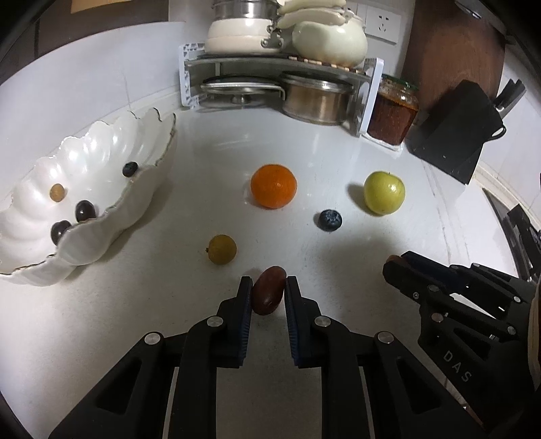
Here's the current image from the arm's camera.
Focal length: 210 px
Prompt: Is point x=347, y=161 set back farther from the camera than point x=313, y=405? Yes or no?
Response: yes

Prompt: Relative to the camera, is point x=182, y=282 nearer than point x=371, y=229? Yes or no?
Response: yes

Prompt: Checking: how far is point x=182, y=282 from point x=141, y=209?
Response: 7.0 cm

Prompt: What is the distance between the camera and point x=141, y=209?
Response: 15.0 cm

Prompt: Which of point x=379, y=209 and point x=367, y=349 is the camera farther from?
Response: point x=379, y=209

